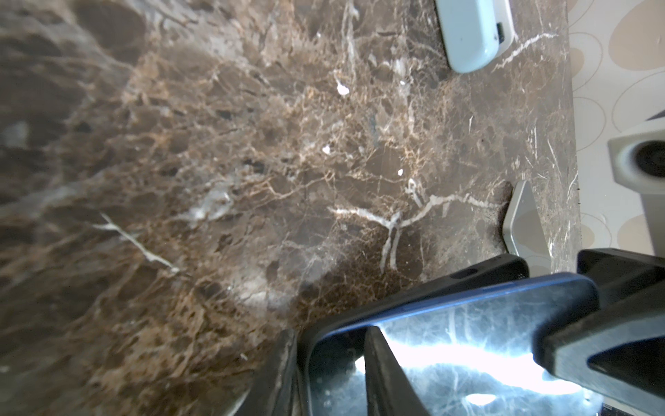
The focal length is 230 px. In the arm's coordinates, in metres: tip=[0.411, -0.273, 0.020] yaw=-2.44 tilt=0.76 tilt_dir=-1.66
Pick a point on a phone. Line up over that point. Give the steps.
Phone: at (462, 340)
Where the gripper would land: (327, 342)
Gap right in the image ≈ 0.058 m
Gap up in the image ≈ -0.004 m
Image right, in the arm's axes = (cos(yaw), sin(yaw)) = (cos(-2.44), sin(-2.44)) = (-0.764, -0.645)
Image up, in the arm's axes = (-sin(yaw), cos(yaw)) = (0.645, -0.764)
Move = gap right * image right + gap up * image up = 0.058 * (-0.764, -0.645) + (-0.004) * (0.645, -0.764) = (-0.047, -0.034) m
Target = tip + move = (0.411, -0.273) + (-0.047, -0.034) = (0.364, -0.307) m
Length of the move = sqrt((-0.047)^2 + (-0.034)^2) = 0.058 m
Lined up to begin with (within 0.02 m)? 0.058 >= 0.02, so no
